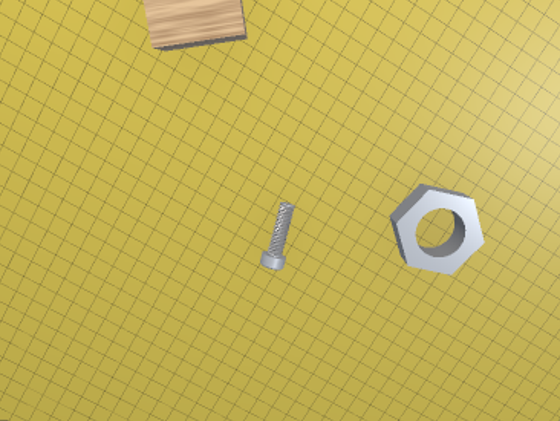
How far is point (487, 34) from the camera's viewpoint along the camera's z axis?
0.340 m

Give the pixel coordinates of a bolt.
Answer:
(279, 238)

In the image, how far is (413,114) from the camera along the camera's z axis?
0.346 metres

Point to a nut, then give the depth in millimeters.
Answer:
(458, 239), 345 millimeters

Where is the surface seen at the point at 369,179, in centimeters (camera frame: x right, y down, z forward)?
(4.5, -1.5, 35.2)

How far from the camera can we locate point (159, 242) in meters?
0.356

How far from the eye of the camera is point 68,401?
371mm

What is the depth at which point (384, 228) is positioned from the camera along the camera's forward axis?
1.170 ft

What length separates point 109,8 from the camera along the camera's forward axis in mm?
335

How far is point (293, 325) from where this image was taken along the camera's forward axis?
36.5 cm

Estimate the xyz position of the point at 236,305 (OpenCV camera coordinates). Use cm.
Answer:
(-2.3, 5.0, 36.3)

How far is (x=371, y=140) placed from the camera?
0.348 m
